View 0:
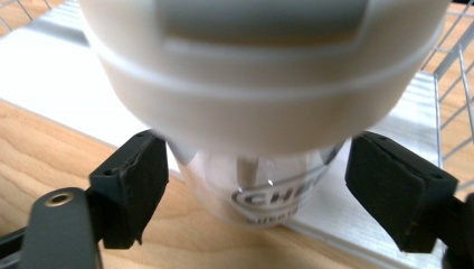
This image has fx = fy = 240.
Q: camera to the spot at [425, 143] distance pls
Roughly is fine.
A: 6 in
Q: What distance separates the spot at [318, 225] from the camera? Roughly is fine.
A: 5 in
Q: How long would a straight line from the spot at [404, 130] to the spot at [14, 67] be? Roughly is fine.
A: 13 in
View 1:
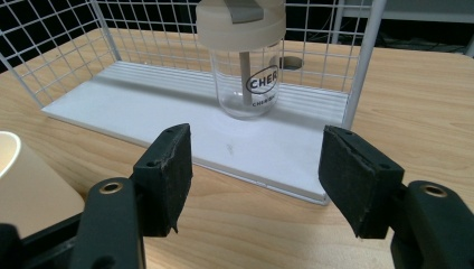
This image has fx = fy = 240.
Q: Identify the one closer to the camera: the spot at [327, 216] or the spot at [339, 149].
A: The spot at [339, 149]
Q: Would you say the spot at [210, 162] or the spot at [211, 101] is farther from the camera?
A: The spot at [211, 101]
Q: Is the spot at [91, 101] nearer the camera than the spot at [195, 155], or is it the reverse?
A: The spot at [195, 155]
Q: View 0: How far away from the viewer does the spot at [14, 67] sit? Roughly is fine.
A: 8 in
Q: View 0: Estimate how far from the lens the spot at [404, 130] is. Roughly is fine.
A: 6 in
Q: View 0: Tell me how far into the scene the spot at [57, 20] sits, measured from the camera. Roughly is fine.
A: 10 in
